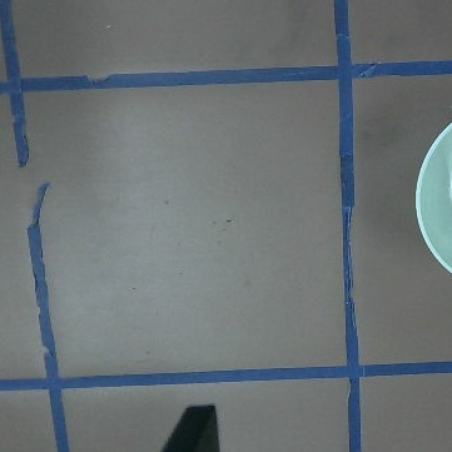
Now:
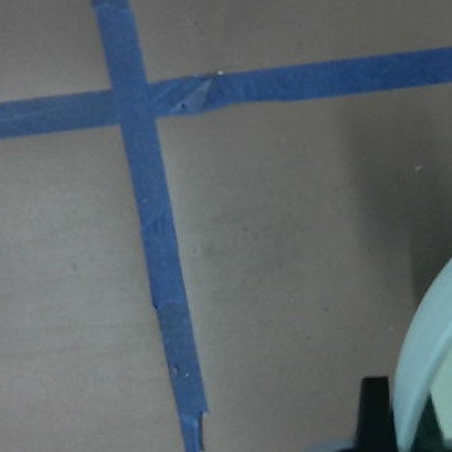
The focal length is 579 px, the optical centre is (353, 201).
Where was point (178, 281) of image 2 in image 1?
[350, 145]
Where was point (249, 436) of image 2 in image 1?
[370, 220]
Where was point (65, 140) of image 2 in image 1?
[317, 83]
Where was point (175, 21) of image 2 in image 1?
[365, 42]
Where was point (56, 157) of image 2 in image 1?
[312, 89]
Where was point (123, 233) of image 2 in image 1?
[332, 123]
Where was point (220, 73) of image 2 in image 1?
[379, 62]
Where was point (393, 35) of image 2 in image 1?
[446, 53]
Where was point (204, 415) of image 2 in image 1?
[352, 208]
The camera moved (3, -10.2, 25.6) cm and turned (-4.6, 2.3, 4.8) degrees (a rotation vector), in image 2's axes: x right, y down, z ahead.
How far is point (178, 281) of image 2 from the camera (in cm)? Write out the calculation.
Match in image 1: (350, 145)
Lens distortion: small
Corrected for the turn = (350, 145) rotated by (4.6, -2.3, -4.8) degrees = (320, 99)
Shift in y = 99 − 281 = -182 px
Pixels from centre = 99 − 201 = -102 px
Depth = (focal length × move down − pixels from centre × move ahead) ÷ shift = (579 × (-10.2) − (-102) × 25.6) ÷ (-182) = (-5905.8 − (-2611.2)) ÷ (-182) = -3294.6 ÷ (-182) = 18.1 cm
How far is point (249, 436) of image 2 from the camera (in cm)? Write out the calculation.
Match in image 1: (370, 220)
Lens distortion: small
Corrected for the turn = (370, 220) rotated by (4.6, -2.3, -4.8) degrees = (346, 173)
Shift in y = 173 − 436 = -263 px
Pixels from centre = 173 − 201 = -28 px
Depth = (focal length × move down − pixels from centre × move ahead) ÷ shift = (579 × (-10.2) − (-28) × 25.6) ÷ (-263) = (-5905.8 − (-716.8)) ÷ (-263) = -5189 ÷ (-263) = 19.7 cm
